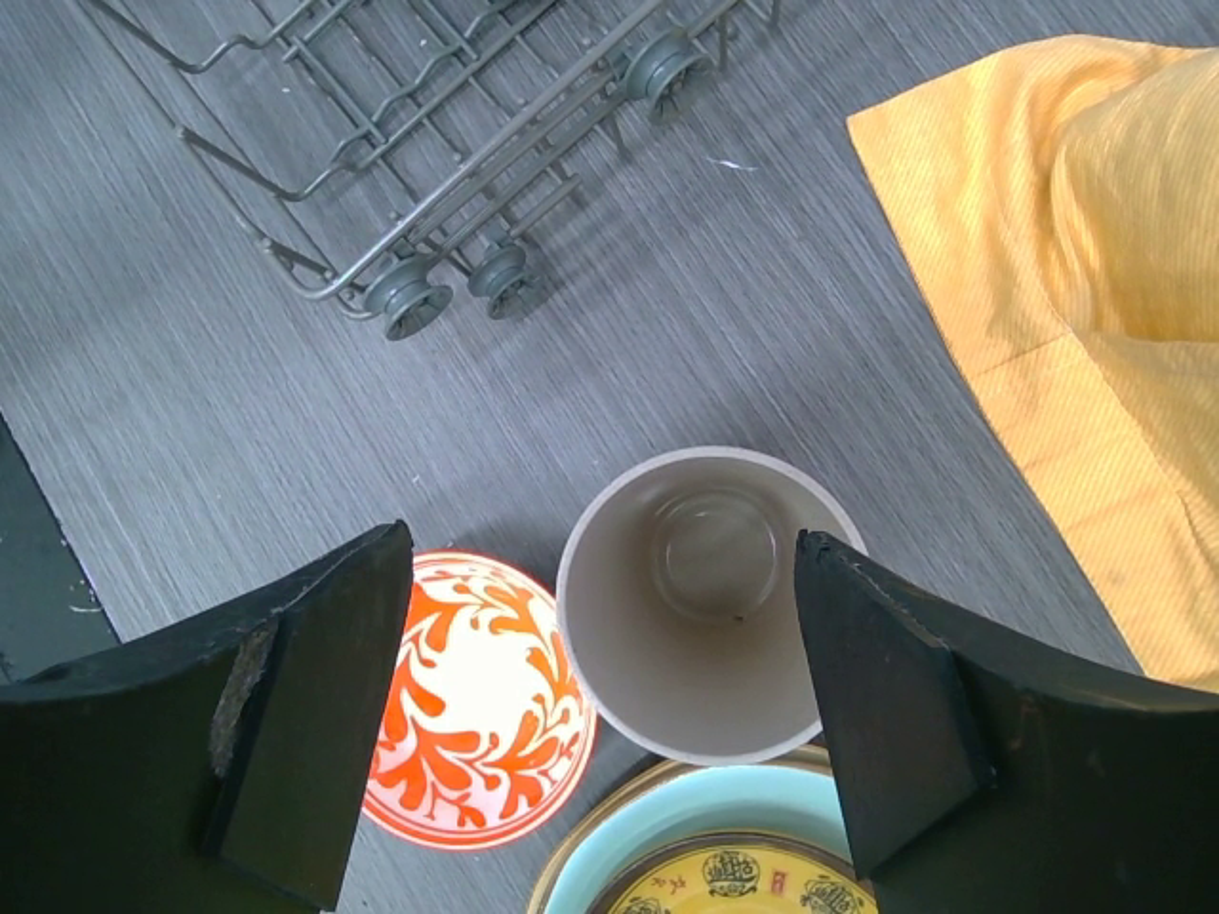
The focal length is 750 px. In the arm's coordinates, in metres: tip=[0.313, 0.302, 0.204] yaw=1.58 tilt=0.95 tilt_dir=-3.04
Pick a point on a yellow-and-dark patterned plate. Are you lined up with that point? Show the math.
Yellow-and-dark patterned plate: pixel (726, 871)
Spot straight below the gripper: (656, 528)
Gap right in the image: about 0.031 m
Gap up in the image: about -0.137 m
Image right, in the arm's axes = (cos(yaw), sin(yaw)) = (cos(1.58), sin(1.58)) = (-0.009, 1.000)
Image up, in the arm's axes = (-sin(yaw), cos(yaw)) = (-1.000, -0.009)
Move = gap right * image right + gap up * image up = 0.031 * (-0.009, 1.000) + (-0.137) * (-1.000, -0.009) = (0.137, 0.032) m
Target = tip + move = (0.313, 0.302) + (0.137, 0.032) = (0.450, 0.334) m
Length of the move = sqrt(0.137^2 + 0.032^2) = 0.141 m
Lined up (within 0.02 m)? 0.141 >= 0.02, so no
